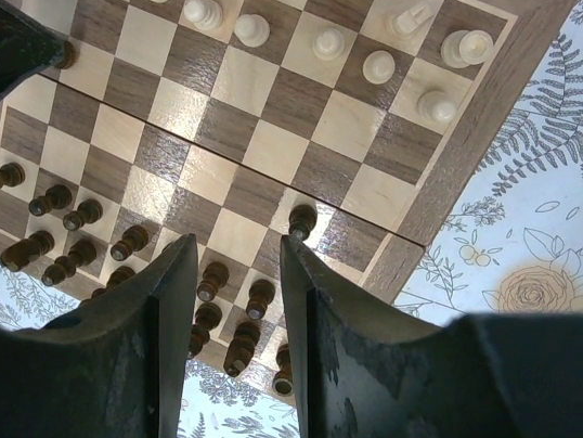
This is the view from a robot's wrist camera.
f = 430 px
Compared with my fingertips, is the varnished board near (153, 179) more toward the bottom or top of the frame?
The varnished board near (153, 179) is nearer the top of the frame than the fingertips.

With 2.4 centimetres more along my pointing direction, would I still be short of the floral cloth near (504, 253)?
yep

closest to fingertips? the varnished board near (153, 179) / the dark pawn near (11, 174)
The varnished board is the nearer one.

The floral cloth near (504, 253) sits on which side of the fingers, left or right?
The answer is right.

